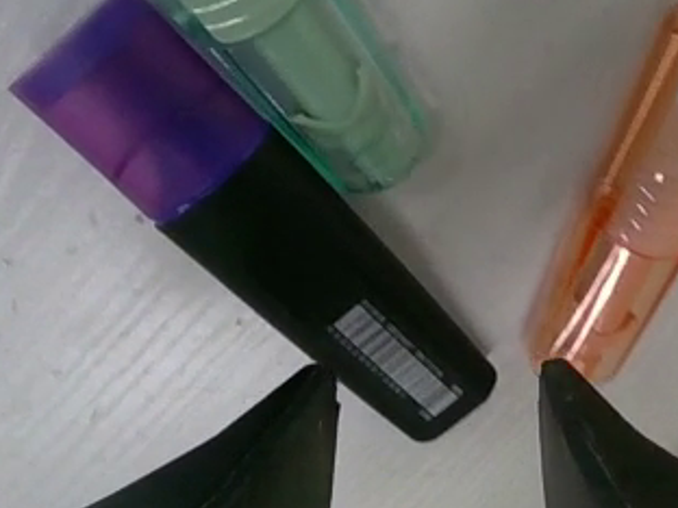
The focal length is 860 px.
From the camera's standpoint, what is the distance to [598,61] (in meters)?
0.162

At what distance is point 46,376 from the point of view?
18.0 centimetres

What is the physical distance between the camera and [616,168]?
0.533 ft

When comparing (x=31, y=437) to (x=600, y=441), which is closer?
(x=600, y=441)

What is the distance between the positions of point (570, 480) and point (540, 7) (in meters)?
0.095

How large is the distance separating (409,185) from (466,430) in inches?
2.46

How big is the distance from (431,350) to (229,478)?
3.22 inches

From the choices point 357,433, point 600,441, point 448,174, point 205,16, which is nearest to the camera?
point 600,441

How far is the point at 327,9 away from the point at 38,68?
47mm

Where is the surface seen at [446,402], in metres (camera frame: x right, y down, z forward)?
(0.023, 0.031, 0.178)

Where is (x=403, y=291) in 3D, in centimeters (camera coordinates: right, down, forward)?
(1.3, 0.7, 16.6)

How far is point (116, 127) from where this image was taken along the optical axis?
14.5cm

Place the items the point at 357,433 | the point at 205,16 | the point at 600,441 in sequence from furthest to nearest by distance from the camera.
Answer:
the point at 357,433
the point at 205,16
the point at 600,441

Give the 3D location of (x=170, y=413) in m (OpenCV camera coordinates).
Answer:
(-0.035, 0.034, 0.187)

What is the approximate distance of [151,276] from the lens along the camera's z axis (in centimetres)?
17.3

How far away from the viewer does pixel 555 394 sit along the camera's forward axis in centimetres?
12.3

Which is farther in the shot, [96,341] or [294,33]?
[96,341]

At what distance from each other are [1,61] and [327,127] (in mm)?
55

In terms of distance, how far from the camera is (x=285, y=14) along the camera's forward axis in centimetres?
14.6

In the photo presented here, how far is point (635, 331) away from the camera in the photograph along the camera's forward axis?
179mm

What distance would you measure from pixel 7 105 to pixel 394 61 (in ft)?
0.221

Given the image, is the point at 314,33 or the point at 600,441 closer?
the point at 600,441

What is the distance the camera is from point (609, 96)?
0.540ft
